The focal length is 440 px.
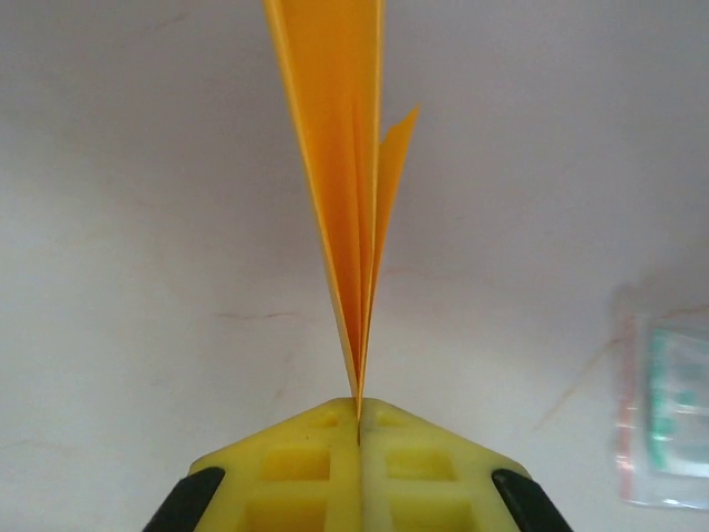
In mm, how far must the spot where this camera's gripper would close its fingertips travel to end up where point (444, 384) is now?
120

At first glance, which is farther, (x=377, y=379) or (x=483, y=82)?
(x=483, y=82)

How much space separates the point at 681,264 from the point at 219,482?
266 mm

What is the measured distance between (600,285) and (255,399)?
7.16 inches

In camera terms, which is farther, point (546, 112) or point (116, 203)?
point (546, 112)

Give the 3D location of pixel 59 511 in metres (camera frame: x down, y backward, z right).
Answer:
(0.098, -0.172, -0.117)

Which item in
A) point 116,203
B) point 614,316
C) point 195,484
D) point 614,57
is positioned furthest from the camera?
point 614,57

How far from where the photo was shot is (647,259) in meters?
0.232

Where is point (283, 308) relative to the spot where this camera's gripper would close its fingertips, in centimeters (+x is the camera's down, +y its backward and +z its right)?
(-1.4, -10.4, -3.3)

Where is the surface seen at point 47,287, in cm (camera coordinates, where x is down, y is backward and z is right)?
(0.9, -18.5, -13.1)

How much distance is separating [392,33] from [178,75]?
0.112 metres

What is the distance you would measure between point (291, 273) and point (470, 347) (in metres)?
0.092

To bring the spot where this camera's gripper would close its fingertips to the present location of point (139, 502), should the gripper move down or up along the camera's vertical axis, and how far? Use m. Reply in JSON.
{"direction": "down", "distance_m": 0.063}

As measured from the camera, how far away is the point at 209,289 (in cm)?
19.5

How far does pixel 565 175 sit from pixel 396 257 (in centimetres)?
10.6

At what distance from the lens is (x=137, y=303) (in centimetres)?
18.9

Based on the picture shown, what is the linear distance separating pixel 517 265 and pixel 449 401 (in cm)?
7.6

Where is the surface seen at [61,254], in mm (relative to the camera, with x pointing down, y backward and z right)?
(-5, -188, -127)

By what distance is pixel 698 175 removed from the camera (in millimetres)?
247

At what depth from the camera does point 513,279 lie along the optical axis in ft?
0.715

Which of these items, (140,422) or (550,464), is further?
(550,464)

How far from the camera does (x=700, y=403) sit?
217 mm

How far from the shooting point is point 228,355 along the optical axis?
0.628 feet

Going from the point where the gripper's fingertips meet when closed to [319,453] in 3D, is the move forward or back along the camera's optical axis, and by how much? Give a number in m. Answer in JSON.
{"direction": "back", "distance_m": 0.022}

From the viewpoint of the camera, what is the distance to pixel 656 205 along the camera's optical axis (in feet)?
0.784

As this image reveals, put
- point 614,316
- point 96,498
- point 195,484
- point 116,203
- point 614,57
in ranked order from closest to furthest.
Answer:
point 195,484
point 96,498
point 116,203
point 614,316
point 614,57

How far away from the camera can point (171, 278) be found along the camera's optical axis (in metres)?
0.193
